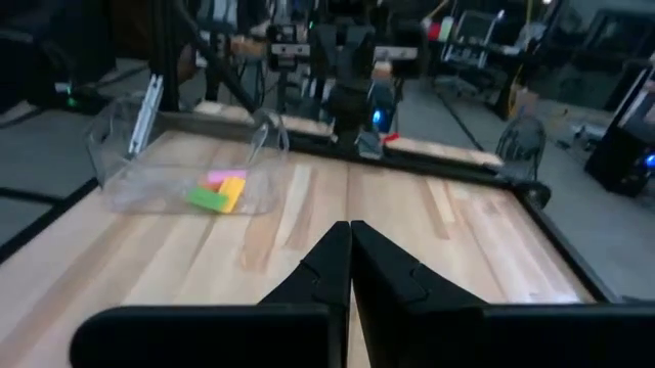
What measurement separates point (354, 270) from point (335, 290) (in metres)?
0.029

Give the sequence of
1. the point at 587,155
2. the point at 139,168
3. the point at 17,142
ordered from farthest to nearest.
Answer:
the point at 587,155
the point at 17,142
the point at 139,168

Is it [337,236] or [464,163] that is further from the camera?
[464,163]

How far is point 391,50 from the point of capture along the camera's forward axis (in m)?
0.385

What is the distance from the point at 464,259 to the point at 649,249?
272.2 centimetres

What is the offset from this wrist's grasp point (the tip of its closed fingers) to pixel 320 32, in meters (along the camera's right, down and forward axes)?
(-0.016, -0.184, 0.256)

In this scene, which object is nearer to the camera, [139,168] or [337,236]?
[337,236]

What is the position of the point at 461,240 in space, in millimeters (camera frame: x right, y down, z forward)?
(212, 91, 523)

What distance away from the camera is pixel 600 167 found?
316.1 centimetres

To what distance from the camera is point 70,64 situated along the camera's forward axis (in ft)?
2.139

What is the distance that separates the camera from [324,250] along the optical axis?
8.2 cm

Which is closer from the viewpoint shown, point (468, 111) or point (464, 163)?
point (464, 163)

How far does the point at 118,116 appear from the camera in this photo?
50.7 centimetres

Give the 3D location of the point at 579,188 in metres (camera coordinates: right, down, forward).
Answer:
(2.265, 0.053, 2.944)

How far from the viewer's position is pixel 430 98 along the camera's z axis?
448.5cm

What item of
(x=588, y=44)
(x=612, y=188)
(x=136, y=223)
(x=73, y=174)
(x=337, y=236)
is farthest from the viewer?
(x=588, y=44)

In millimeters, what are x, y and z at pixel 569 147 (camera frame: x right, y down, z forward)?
(2862, -412, 3878)

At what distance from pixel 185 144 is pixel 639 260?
110.65 inches

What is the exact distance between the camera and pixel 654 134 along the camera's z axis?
9.434 ft

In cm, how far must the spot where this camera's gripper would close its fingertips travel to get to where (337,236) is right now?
1.9

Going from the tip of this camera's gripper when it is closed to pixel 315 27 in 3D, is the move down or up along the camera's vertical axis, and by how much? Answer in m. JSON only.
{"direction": "up", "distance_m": 0.191}

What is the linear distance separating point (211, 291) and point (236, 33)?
167.1 cm

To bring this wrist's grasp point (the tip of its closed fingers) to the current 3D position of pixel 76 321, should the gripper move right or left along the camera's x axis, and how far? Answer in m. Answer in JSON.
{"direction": "left", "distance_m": 0.248}

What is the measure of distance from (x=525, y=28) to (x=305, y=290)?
16.969ft

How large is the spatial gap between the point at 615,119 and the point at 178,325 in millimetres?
4402

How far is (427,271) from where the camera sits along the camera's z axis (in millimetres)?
72

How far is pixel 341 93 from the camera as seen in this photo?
0.615 meters
